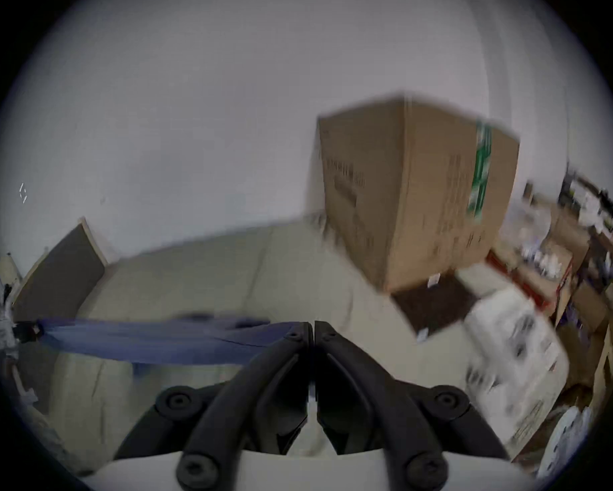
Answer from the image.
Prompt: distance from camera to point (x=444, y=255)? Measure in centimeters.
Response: It's 44.0 centimeters away.

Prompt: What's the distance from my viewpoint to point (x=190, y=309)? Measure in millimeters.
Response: The depth is 494 millimeters.

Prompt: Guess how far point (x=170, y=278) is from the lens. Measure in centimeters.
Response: 62.9 centimeters.

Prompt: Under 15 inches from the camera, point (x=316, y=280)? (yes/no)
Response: no

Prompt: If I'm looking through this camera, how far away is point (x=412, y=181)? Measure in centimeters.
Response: I'd estimate 30.9 centimeters.

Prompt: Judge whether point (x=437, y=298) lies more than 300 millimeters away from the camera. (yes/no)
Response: yes

